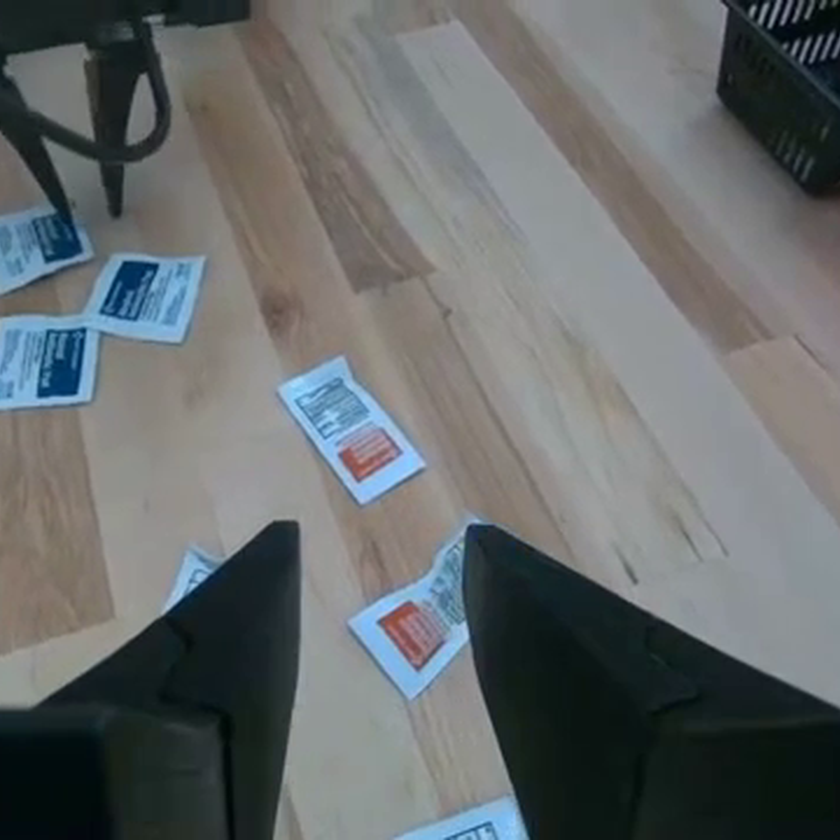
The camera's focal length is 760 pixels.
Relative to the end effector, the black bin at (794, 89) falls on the right.
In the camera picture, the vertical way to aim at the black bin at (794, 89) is up.
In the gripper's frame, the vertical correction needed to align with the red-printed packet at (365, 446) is 6.0 cm down.
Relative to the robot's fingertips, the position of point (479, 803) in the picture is lower.
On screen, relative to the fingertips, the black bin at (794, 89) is higher.
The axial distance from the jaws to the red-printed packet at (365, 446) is 18.3 cm.
